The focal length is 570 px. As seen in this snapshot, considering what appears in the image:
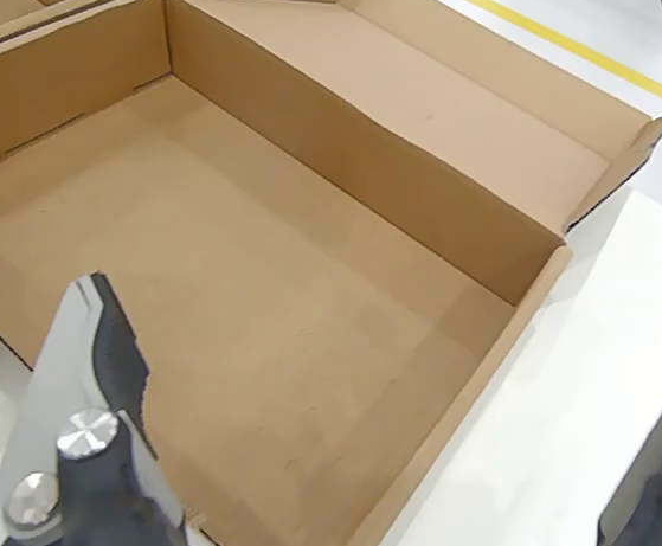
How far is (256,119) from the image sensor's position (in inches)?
16.37

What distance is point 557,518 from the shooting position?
282mm

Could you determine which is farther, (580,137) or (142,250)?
(580,137)

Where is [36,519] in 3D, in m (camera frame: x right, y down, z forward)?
(-0.041, 0.035, 0.087)

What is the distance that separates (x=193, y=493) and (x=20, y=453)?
7.73 inches

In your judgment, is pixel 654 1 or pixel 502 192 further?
pixel 654 1

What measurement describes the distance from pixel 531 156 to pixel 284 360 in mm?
218

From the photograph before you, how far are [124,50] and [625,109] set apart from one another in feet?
1.321

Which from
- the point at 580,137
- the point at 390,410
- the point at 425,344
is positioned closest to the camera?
the point at 390,410

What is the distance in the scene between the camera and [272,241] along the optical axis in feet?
1.208

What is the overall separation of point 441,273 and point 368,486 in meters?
0.140

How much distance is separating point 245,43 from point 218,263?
5.87 inches

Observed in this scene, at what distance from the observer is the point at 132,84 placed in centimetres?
42.5

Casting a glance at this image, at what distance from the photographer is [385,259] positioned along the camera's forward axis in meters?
0.367

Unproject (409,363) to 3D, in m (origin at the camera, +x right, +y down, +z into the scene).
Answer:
(0.043, 0.052, 0.327)

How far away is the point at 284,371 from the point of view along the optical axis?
0.318m

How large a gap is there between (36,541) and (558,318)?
327 millimetres

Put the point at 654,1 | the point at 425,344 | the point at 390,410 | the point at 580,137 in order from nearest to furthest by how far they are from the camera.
the point at 390,410 < the point at 425,344 < the point at 580,137 < the point at 654,1

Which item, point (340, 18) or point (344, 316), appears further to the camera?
point (340, 18)

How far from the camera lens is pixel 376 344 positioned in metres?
0.332

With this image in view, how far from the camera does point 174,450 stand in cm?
28.8

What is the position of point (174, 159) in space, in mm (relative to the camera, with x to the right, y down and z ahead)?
(-105, -76, 399)

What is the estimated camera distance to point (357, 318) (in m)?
0.341
